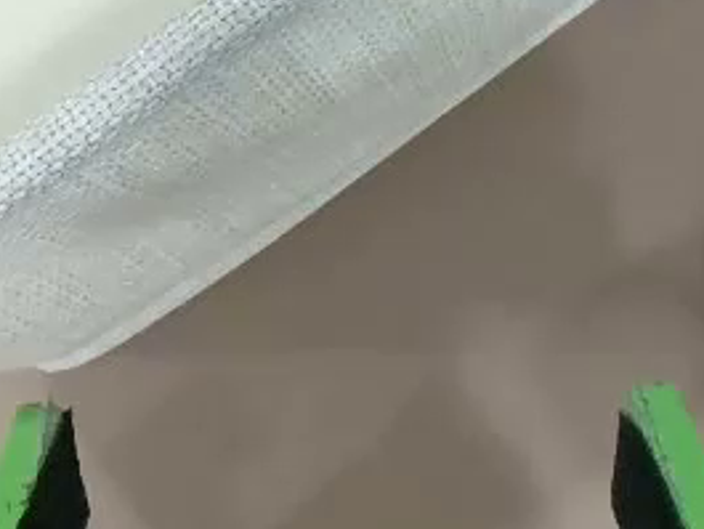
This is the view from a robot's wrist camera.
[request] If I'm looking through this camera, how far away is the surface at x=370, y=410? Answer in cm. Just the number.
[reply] 24.1
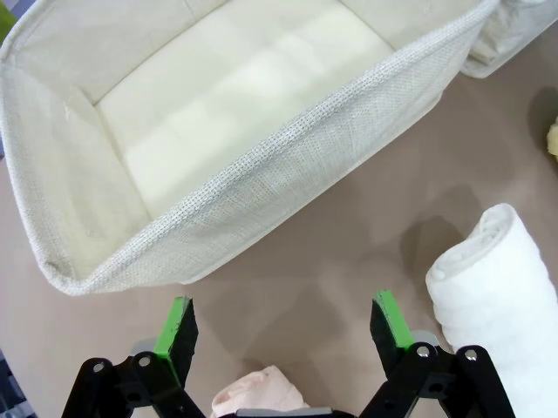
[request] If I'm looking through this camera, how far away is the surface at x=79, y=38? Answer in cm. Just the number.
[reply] 19.3
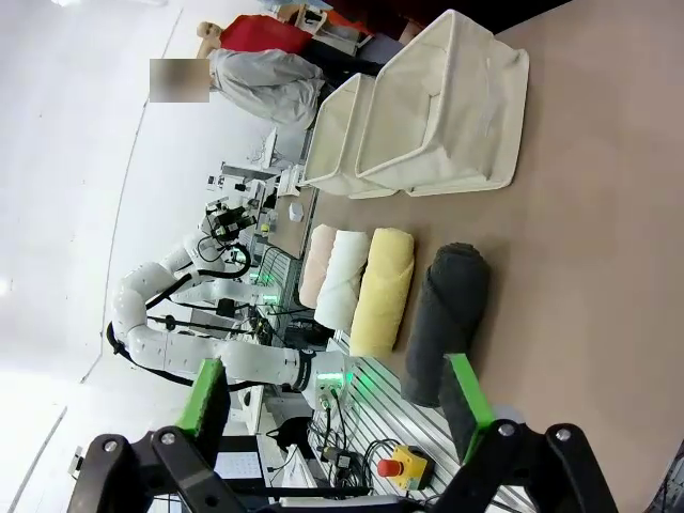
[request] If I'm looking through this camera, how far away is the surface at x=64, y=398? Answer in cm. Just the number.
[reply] 313.3
